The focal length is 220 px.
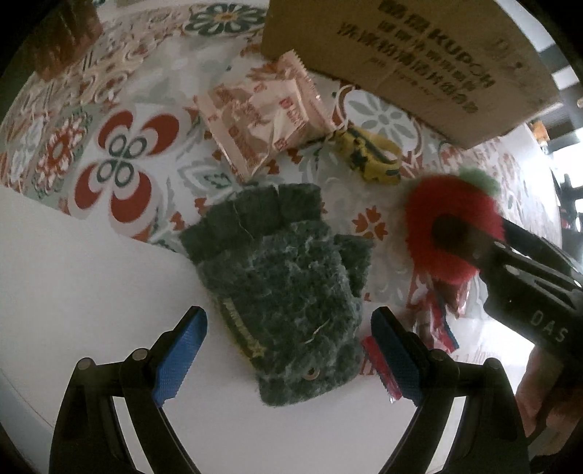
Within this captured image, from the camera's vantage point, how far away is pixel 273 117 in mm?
108

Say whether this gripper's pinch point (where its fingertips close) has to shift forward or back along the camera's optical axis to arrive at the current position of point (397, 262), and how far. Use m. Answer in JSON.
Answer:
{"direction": "forward", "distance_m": 0.020}

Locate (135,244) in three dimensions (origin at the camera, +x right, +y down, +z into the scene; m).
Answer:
(-0.097, -0.002, 0.118)

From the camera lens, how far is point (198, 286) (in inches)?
4.89

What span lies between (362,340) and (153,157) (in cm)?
18.8

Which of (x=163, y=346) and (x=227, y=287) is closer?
(x=163, y=346)

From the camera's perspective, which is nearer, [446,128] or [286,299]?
[286,299]

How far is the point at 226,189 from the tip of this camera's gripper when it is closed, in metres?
0.08

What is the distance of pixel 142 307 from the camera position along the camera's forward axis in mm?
116

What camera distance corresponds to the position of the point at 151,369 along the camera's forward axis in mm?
60

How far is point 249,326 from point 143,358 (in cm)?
5.3

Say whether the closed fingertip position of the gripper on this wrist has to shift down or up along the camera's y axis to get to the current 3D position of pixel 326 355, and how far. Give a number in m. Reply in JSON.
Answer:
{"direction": "down", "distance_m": 0.023}

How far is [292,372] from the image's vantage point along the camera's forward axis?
10.4cm

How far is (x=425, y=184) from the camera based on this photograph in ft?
0.41

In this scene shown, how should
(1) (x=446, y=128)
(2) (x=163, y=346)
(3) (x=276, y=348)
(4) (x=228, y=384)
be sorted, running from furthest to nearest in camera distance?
(1) (x=446, y=128) → (4) (x=228, y=384) → (3) (x=276, y=348) → (2) (x=163, y=346)

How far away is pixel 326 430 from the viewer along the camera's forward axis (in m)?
0.13

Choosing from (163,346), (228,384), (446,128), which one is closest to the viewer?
(163,346)

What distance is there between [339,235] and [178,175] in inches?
4.20

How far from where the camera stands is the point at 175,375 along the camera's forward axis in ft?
0.23

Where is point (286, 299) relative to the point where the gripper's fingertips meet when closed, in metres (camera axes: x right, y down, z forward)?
(-0.001, -0.010, -0.025)

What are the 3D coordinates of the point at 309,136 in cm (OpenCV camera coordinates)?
(1.3, -7.0, 12.8)

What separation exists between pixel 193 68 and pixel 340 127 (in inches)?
5.31

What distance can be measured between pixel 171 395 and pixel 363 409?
150mm

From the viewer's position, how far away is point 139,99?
0.12 m

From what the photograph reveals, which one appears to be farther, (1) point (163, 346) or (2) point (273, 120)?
(2) point (273, 120)

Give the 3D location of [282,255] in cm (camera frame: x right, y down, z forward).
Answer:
(-0.3, 0.3, 10.4)

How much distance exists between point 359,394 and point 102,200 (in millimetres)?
236
